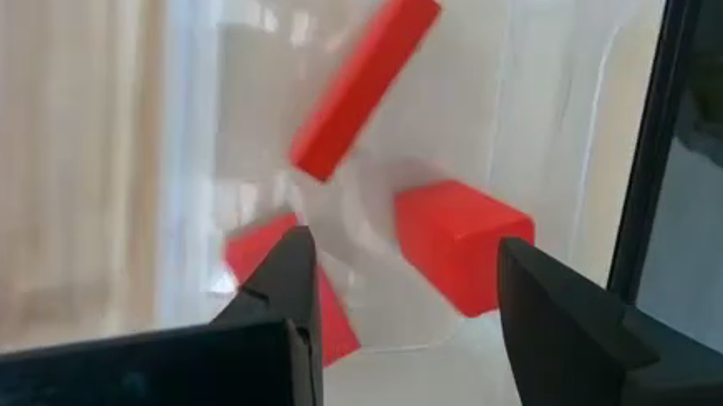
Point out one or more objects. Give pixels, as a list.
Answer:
- clear bin (599,17)

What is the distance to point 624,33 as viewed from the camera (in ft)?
0.805

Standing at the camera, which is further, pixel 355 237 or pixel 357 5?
pixel 355 237

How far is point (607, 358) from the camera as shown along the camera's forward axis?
0.062 meters

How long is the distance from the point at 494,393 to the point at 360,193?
132 millimetres

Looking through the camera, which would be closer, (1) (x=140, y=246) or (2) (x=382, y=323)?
(1) (x=140, y=246)

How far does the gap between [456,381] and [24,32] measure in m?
0.233

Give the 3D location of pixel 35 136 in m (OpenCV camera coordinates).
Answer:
(-0.113, -0.023, 0.194)

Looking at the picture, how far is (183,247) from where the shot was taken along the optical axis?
217mm

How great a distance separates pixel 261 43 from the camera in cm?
20.5

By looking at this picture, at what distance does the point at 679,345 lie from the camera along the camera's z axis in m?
0.063

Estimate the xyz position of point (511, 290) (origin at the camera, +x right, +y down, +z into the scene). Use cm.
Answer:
(2.6, 1.5, 9.3)

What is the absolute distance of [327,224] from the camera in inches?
9.06

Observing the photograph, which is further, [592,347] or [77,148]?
[77,148]

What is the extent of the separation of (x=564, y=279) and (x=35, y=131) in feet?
0.611

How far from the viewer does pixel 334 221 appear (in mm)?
231

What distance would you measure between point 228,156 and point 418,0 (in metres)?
0.094

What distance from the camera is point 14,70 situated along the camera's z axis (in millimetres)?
187
